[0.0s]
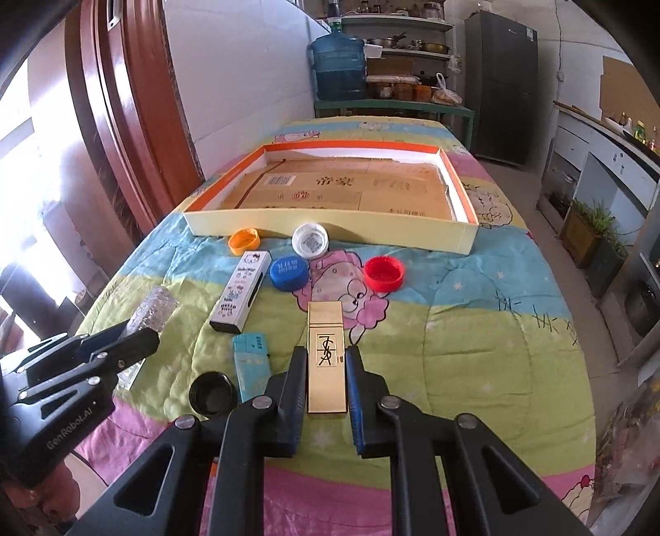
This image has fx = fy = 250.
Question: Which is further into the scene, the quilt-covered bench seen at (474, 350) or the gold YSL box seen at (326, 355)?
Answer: quilt-covered bench

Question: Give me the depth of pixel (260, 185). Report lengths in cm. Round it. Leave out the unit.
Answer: 32

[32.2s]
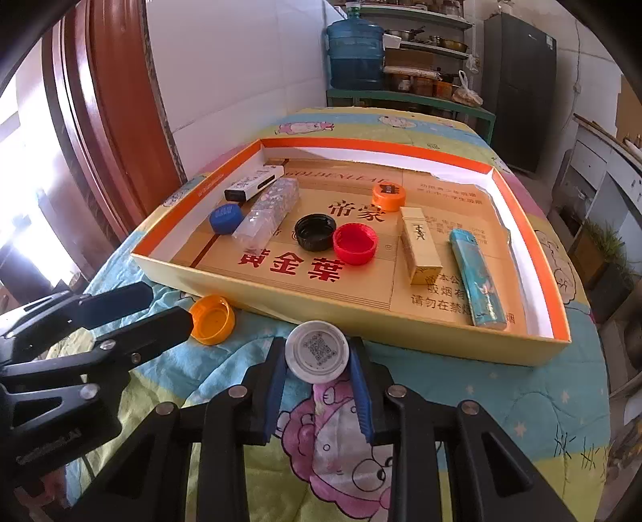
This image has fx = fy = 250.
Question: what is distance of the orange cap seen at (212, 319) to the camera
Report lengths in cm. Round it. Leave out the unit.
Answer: 14

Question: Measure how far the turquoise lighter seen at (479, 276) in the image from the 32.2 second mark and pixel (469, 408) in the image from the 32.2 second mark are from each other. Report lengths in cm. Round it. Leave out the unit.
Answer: 10

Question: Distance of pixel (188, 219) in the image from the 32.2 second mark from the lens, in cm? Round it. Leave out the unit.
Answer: 20

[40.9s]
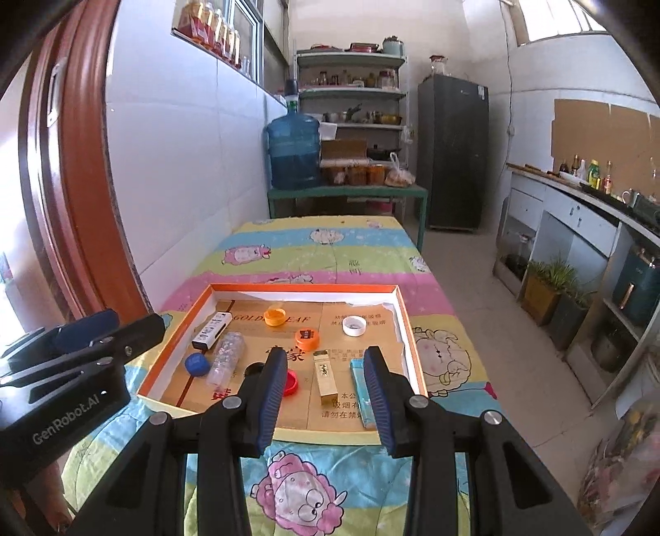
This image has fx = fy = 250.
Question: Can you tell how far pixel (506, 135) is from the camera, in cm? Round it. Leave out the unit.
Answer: 154

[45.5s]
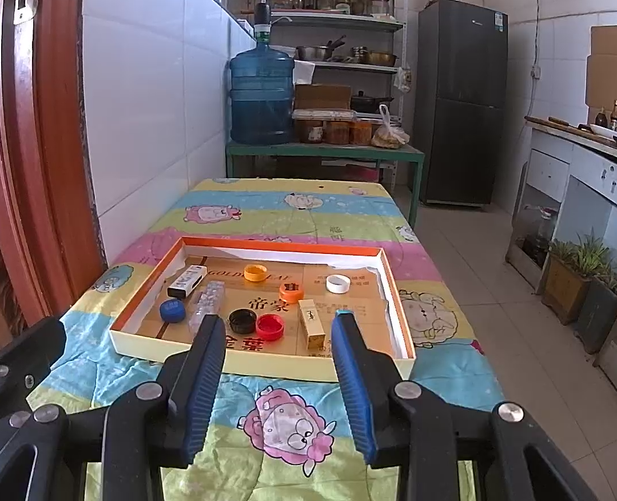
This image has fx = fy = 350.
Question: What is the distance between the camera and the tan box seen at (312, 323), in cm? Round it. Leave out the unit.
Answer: 37

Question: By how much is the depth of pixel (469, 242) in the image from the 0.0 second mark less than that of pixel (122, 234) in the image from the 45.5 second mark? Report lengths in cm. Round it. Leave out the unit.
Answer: 34

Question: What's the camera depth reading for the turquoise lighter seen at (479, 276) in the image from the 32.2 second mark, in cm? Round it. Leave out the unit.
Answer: 14

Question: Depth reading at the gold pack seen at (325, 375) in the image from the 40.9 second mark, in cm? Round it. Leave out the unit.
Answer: 25

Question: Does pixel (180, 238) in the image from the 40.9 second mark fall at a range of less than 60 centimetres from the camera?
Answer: Yes.

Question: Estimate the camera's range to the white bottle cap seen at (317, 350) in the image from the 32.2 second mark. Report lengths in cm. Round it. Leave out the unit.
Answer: 12

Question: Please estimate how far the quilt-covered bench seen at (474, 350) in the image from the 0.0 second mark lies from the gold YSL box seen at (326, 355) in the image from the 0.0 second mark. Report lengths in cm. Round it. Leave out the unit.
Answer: 10

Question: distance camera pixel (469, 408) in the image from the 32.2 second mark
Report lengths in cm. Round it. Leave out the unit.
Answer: 6

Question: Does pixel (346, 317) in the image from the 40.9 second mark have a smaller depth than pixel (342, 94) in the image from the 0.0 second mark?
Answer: Yes.

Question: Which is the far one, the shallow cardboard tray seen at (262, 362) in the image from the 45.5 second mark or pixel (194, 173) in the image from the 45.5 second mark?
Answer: pixel (194, 173) in the image from the 45.5 second mark

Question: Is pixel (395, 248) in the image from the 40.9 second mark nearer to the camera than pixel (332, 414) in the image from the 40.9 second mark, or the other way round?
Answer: pixel (332, 414) in the image from the 40.9 second mark

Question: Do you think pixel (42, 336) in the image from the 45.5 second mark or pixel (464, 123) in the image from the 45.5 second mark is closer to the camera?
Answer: pixel (42, 336) in the image from the 45.5 second mark

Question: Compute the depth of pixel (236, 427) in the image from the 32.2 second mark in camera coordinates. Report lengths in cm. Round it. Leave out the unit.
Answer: 7

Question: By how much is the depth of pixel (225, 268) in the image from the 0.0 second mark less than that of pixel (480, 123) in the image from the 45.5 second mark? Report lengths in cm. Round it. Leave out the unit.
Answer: 193

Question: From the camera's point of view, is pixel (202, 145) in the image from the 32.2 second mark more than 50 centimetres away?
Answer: No.

